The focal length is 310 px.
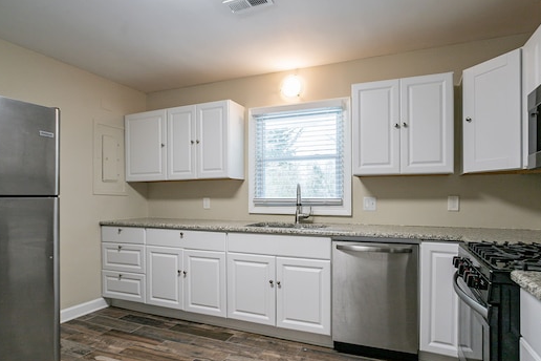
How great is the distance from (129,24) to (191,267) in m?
2.04

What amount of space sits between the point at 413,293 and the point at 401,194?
95 cm

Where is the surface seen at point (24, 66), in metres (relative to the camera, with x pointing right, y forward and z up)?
(-2.12, 2.84, 0.98)

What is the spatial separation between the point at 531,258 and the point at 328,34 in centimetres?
206

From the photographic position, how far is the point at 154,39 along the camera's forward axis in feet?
8.80

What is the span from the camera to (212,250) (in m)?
2.81

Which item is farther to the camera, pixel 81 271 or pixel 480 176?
pixel 81 271

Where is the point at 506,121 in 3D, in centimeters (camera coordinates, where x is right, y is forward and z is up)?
(156, 204, 39)

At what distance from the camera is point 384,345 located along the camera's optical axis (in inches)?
84.3

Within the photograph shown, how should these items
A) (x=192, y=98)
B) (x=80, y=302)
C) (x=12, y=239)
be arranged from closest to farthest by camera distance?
1. (x=12, y=239)
2. (x=80, y=302)
3. (x=192, y=98)

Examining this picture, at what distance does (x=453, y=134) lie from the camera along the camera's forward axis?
7.85 feet

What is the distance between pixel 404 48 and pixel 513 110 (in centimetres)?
110

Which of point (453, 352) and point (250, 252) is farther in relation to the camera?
point (250, 252)

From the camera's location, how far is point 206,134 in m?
3.29

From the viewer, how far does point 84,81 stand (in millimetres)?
3331

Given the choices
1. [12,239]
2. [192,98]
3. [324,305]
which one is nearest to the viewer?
[12,239]

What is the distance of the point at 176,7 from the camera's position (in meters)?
2.22

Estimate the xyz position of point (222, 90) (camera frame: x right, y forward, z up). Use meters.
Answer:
(-0.53, 3.63, 1.01)

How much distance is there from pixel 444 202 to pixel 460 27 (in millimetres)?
1360

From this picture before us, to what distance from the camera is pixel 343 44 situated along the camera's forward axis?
2710mm

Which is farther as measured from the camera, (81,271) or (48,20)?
(81,271)

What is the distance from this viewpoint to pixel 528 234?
6.93 ft

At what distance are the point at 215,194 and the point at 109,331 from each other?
165 centimetres
